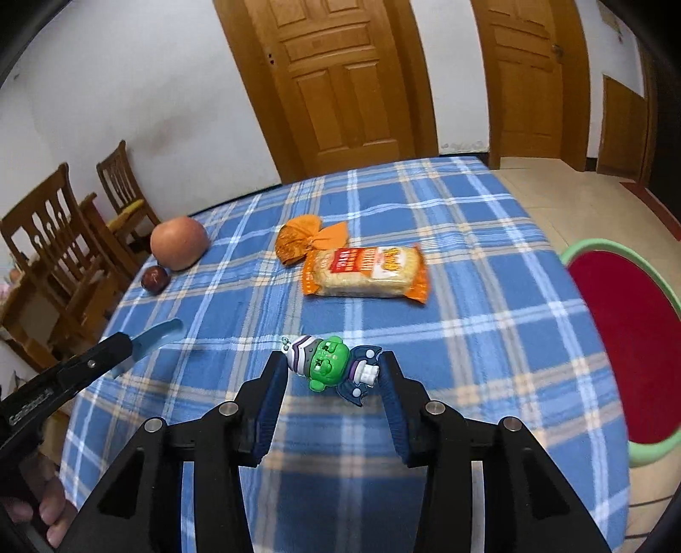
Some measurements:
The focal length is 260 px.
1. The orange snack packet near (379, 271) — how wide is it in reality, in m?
0.037m wide.
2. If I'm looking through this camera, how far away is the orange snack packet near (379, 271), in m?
It's roughly 0.178m from the lens.
